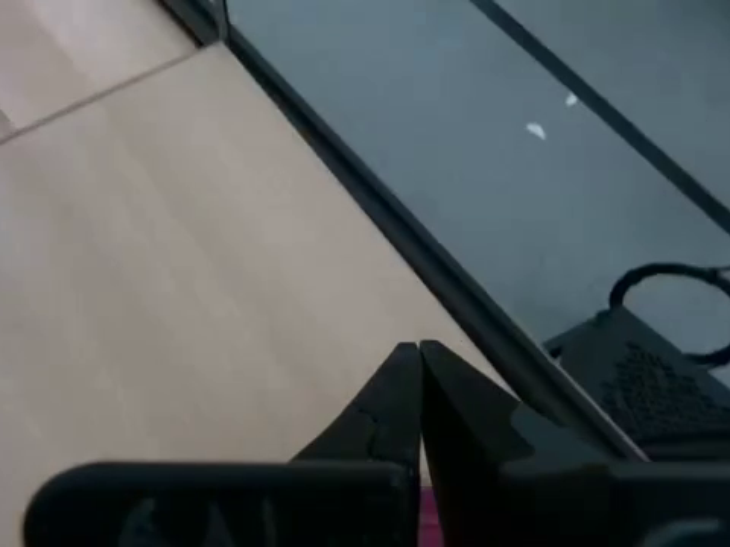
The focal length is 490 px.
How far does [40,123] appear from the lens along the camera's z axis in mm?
227

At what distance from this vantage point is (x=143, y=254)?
210mm

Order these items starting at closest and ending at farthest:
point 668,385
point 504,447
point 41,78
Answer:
point 504,447 → point 41,78 → point 668,385

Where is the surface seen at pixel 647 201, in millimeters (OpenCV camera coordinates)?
(770, -197, 1328)

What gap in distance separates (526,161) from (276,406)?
50.44 inches

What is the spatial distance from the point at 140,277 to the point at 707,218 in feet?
5.036

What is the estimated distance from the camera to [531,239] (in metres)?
1.249

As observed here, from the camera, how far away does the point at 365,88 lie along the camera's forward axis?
1.357 m

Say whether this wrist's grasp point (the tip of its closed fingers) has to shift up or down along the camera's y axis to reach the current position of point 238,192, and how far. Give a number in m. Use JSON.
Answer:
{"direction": "up", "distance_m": 0.056}

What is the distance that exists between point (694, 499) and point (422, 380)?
0.051m

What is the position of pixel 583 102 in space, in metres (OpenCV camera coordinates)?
(0.637, -0.500, 1.423)

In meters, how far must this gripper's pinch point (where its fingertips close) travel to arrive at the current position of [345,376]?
0.097

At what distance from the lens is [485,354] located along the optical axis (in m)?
0.237

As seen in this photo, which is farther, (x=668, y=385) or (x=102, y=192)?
(x=668, y=385)

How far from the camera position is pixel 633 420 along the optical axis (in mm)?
536

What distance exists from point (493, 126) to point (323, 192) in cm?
124.5

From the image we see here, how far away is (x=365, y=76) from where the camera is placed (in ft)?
4.499

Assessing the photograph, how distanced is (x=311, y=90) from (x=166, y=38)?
3.600 ft

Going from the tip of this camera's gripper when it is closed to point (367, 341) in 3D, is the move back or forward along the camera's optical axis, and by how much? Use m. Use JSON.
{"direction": "forward", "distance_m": 0.099}

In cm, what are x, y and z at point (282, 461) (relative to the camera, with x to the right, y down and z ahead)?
(-3.2, 7.3, 18.9)

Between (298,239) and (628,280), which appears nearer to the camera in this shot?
(298,239)

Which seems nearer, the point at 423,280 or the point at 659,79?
the point at 423,280

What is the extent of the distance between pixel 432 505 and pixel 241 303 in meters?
0.111

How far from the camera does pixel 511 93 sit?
140.8 cm

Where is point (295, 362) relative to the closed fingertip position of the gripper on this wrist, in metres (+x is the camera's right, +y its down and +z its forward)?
(-0.040, 0.018, 0.092)

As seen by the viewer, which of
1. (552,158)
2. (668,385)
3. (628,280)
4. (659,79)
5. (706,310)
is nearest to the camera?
(668,385)

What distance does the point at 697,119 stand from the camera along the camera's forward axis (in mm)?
1448
